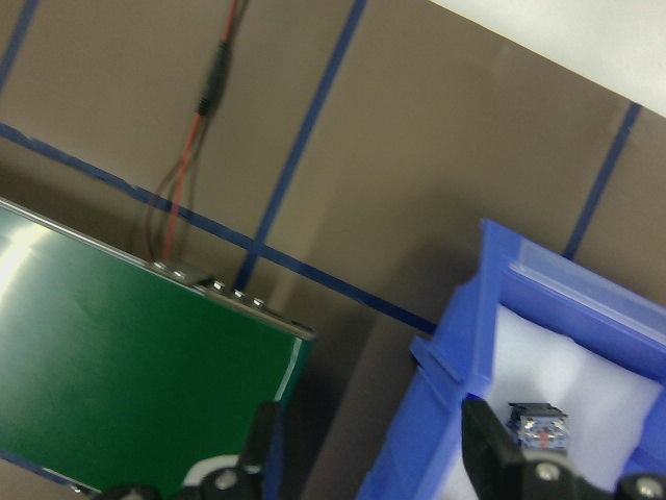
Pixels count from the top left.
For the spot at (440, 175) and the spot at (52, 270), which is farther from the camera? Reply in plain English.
The spot at (440, 175) is the farther one.
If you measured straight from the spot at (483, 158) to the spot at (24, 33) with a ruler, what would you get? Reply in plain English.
They're about 15.0 inches apart.
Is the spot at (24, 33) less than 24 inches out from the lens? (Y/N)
Y
